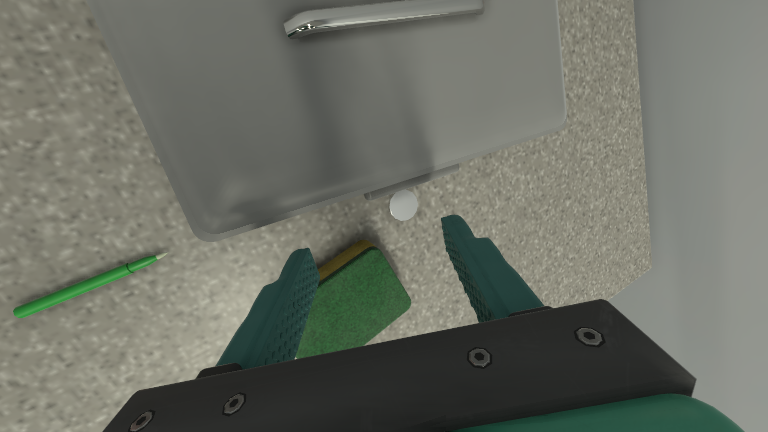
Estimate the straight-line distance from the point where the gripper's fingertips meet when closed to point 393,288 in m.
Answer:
0.08

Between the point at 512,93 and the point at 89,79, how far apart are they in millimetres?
253

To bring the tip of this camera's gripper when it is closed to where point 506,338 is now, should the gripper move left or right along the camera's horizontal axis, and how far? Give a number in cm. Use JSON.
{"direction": "right", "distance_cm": 2.8}

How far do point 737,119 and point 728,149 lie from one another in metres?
0.04

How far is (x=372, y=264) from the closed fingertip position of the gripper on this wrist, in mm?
65

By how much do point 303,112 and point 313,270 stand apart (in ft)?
0.26

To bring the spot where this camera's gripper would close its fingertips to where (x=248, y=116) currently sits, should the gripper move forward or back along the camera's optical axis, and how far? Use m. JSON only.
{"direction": "back", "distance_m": 0.027}

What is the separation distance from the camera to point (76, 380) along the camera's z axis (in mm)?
183

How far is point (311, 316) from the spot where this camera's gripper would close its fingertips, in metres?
0.09

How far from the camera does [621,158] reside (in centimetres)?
35.2

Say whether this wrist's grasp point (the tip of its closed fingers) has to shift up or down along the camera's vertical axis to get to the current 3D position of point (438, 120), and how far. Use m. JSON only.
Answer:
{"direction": "up", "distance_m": 0.072}

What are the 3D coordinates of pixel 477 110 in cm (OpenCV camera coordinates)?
(5.6, -6.3, 16.7)

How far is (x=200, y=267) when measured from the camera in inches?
7.86

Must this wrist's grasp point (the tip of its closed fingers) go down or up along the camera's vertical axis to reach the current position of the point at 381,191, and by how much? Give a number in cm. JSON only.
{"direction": "up", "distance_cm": 3.2}

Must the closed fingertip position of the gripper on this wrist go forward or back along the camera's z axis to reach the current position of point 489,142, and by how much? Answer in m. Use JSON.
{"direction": "forward", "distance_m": 0.025}

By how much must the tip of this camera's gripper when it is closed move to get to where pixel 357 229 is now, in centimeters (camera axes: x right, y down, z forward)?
(-1.9, -0.6, 8.7)

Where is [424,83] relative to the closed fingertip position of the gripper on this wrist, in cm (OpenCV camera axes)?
(2.5, -9.0, 0.1)

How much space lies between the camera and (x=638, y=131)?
1.168 feet

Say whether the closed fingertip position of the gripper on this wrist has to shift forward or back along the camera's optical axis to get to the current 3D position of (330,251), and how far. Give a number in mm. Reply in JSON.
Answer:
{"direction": "forward", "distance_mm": 81}

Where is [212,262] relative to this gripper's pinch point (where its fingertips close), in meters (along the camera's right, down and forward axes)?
(-0.121, 0.016, 0.050)
